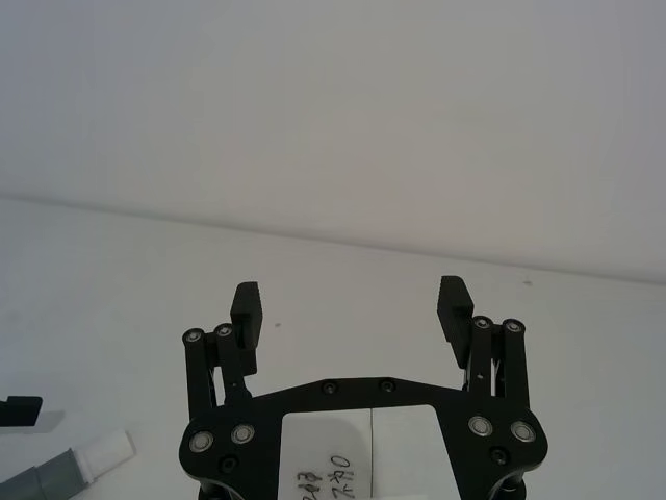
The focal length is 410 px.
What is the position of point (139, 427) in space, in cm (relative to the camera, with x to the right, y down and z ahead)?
(-12.9, 11.8, 26.8)

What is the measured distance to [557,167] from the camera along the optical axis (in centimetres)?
40.6

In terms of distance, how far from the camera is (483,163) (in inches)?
16.36

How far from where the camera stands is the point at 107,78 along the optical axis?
43.5 cm

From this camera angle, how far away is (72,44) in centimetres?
42.0

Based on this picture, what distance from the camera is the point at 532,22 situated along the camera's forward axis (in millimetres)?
344

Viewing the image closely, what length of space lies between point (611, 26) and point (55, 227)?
0.59 m

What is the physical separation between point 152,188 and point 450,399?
0.48 meters

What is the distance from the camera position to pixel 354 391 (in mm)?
120

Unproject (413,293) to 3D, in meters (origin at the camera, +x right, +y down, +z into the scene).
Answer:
(0.077, 0.042, 0.401)

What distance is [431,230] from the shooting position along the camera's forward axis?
467 millimetres

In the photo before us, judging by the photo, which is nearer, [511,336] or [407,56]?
[511,336]

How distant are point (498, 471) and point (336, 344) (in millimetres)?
245

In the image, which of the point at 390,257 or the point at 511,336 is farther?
the point at 390,257

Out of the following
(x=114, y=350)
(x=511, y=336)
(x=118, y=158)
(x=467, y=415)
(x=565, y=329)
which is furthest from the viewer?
(x=118, y=158)

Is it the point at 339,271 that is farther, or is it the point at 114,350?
the point at 339,271

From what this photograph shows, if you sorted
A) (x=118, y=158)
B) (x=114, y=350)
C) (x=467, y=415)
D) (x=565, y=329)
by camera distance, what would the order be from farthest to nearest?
(x=118, y=158)
(x=565, y=329)
(x=114, y=350)
(x=467, y=415)

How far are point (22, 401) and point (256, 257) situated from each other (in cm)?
22.9

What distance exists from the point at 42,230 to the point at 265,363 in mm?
329

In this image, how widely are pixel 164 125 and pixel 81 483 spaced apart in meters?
0.36

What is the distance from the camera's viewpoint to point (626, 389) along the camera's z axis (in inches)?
12.51

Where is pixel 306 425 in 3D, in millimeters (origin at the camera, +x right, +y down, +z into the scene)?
(-8, 48, 111)

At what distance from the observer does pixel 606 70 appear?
355 millimetres
